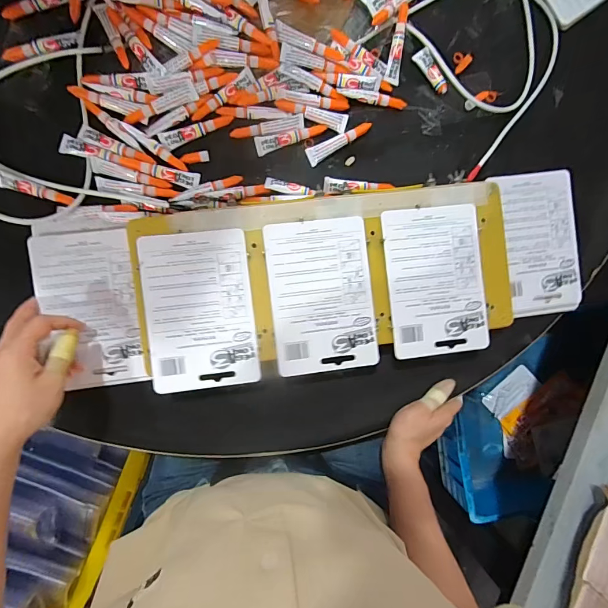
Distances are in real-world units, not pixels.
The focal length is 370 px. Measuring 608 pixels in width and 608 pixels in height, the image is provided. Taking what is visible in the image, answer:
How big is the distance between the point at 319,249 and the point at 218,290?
0.118 meters

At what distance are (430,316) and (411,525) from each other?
0.745ft

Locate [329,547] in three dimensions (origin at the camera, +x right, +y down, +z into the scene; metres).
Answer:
(0.016, 0.156, 0.233)

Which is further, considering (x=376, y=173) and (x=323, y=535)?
(x=376, y=173)

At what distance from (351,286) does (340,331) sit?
5.0cm

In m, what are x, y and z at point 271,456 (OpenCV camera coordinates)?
(-0.040, 0.192, 0.461)

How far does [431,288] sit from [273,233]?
0.187 metres

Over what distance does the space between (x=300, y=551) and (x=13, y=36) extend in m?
0.594

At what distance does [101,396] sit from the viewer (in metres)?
0.423

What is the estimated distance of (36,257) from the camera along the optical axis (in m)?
0.400

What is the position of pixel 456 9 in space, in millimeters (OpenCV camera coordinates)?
(189, -364, 475)

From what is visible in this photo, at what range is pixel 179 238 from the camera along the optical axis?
0.391 meters

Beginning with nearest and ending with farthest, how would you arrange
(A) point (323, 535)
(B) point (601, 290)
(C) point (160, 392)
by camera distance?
(A) point (323, 535) < (C) point (160, 392) < (B) point (601, 290)

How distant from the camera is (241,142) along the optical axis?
43.6cm

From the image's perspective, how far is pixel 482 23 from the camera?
1.567ft

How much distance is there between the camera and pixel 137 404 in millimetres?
427

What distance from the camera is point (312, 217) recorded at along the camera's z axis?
1.330 feet

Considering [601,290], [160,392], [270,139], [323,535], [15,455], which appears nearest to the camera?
[323,535]

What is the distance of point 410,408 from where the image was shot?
442 mm

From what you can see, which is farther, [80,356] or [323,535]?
[80,356]

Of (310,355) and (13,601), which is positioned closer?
(310,355)

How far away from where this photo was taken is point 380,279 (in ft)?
1.358

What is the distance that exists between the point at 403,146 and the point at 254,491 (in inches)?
16.37
